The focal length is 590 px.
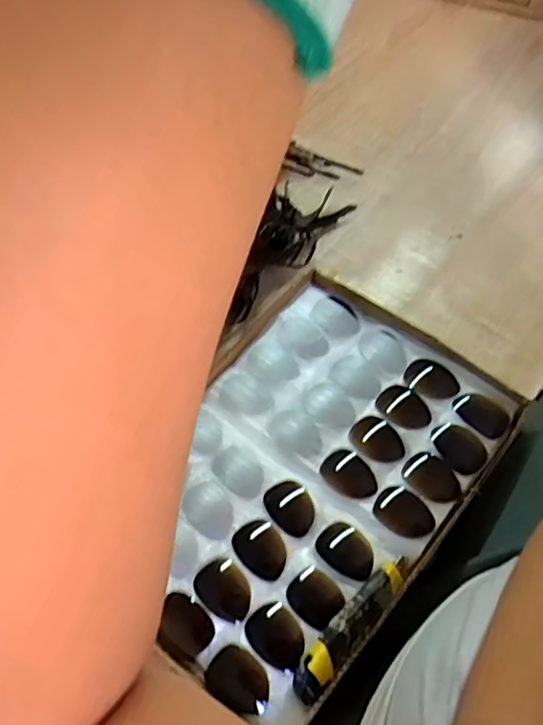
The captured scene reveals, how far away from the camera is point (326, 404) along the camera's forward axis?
0.653 metres

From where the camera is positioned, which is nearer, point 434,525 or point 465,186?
point 434,525

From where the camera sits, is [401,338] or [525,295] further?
[525,295]

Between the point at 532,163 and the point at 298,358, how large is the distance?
1.921 feet

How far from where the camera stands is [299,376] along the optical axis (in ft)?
2.219

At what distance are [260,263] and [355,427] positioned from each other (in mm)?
239

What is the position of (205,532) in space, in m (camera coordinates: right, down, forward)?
(-0.066, 0.170, 0.579)

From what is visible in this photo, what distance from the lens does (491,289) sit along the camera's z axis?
77.5 centimetres

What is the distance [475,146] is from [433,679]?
0.841 m

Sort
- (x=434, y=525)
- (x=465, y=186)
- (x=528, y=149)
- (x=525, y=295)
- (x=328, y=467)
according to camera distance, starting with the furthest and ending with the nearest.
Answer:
1. (x=528, y=149)
2. (x=465, y=186)
3. (x=525, y=295)
4. (x=328, y=467)
5. (x=434, y=525)

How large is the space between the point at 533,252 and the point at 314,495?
18.69 inches

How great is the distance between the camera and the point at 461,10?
113.5 cm

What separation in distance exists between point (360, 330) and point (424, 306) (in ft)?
0.376

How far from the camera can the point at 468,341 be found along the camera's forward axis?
72.5 cm

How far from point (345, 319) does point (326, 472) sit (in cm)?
18.6

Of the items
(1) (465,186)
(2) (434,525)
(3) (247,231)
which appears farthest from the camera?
(1) (465,186)

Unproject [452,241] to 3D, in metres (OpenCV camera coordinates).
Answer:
(0.253, -0.168, 0.824)

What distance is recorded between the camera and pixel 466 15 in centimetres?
114.2

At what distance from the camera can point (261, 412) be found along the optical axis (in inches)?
25.81

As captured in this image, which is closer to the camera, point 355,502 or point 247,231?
point 247,231

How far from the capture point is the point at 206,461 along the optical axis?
62.3cm

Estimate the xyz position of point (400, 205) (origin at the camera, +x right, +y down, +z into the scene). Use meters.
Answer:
(0.183, -0.223, 0.844)

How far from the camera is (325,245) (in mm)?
825
